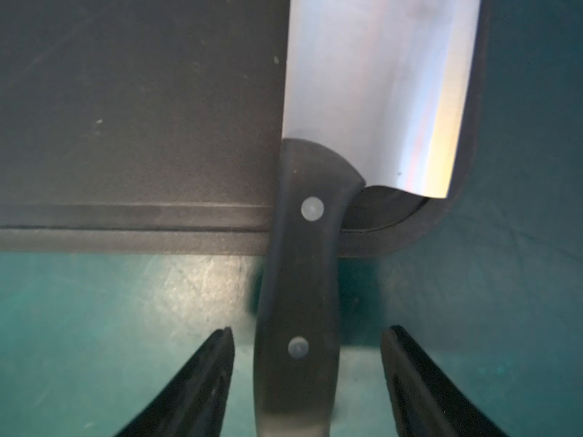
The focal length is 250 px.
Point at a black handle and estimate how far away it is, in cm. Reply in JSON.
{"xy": [296, 345], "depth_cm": 8.6}
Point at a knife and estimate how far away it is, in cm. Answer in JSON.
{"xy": [379, 64], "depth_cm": 8.4}
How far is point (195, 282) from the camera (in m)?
0.109
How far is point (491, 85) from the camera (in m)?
0.096
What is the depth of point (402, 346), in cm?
8.3
